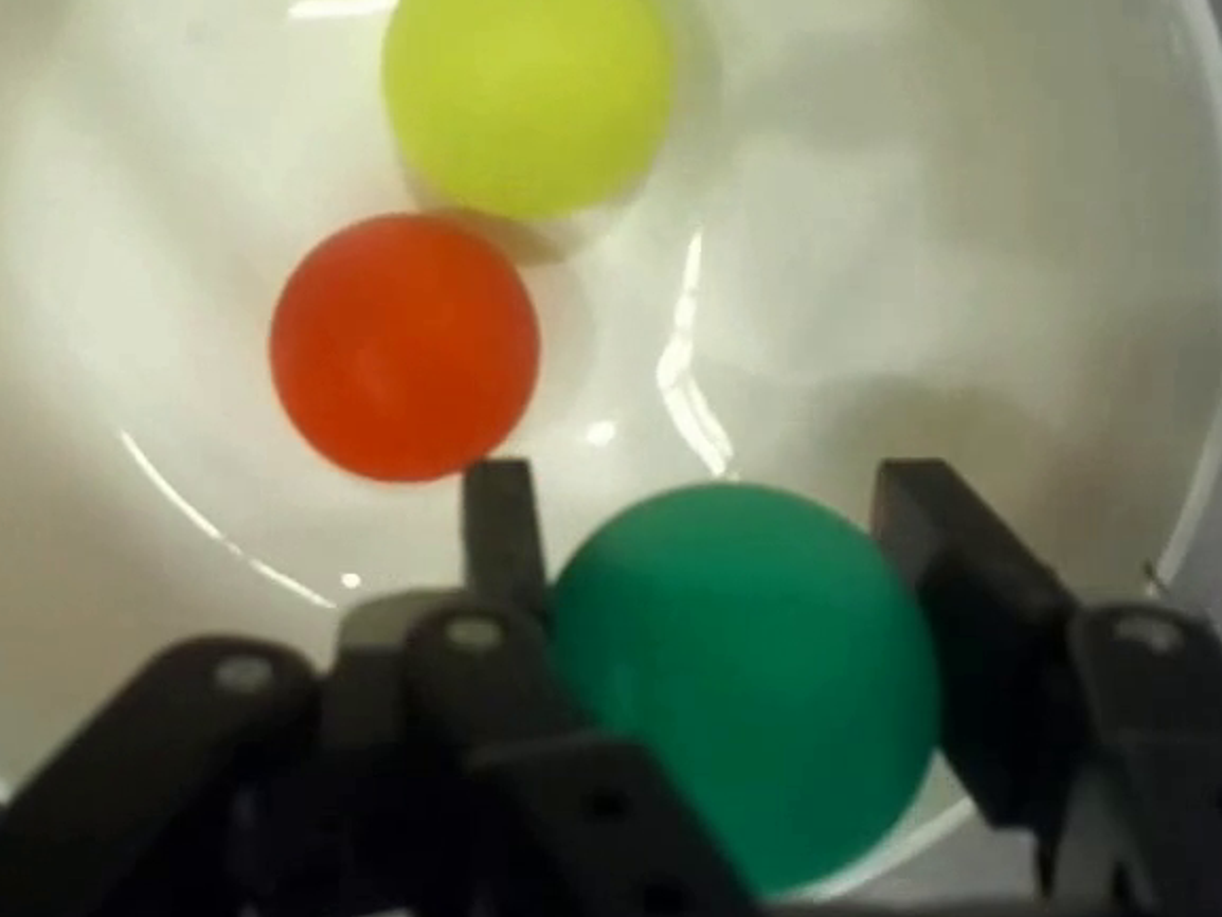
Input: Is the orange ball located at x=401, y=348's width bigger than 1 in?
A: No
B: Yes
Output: B
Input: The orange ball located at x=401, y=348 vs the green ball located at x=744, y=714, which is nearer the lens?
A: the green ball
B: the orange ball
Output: A
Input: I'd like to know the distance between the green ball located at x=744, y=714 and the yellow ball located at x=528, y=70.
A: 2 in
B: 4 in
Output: B
